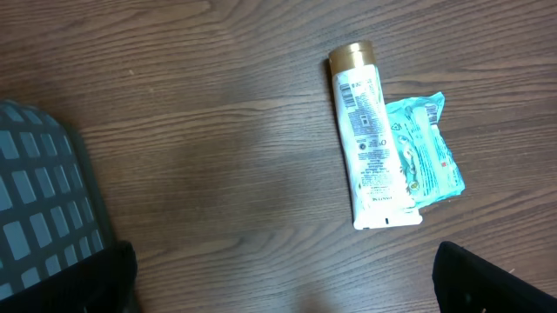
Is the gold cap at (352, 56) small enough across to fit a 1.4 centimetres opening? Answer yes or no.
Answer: No.
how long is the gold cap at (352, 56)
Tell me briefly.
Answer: My estimate is 4.6 centimetres.
